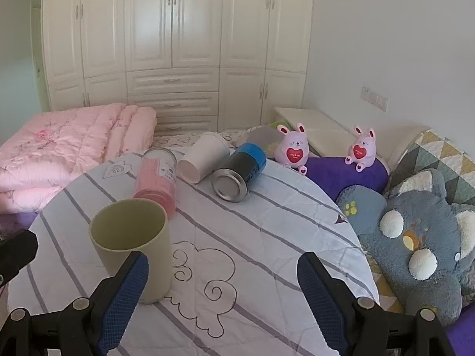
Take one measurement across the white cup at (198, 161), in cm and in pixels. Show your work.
True span ≈ 11.1 cm
Endpoints: (182, 178), (223, 138)
Apparent span = √((223 - 182)² + (178 - 138)²) = 57 px
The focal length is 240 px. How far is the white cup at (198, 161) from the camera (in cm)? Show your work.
Depth = focal length · true span / apparent span = 240 · 11.1 / 57 = 46.7 cm
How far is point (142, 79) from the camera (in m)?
1.769
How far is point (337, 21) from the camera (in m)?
1.276
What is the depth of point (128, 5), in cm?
137.9
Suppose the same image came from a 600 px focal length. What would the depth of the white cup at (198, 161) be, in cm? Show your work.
Depth = focal length · true span / apparent span = 600 · 11.1 / 57 = 116.8 cm
